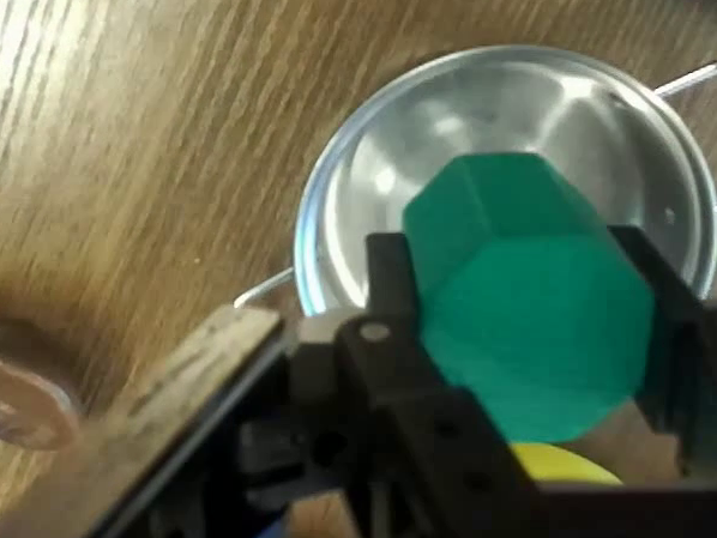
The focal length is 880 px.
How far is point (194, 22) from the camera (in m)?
0.215
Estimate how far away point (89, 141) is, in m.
0.224
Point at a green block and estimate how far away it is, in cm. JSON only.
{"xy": [530, 285], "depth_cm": 13.9}
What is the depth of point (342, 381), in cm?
12.1
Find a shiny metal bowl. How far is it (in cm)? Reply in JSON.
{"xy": [493, 100], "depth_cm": 20.5}
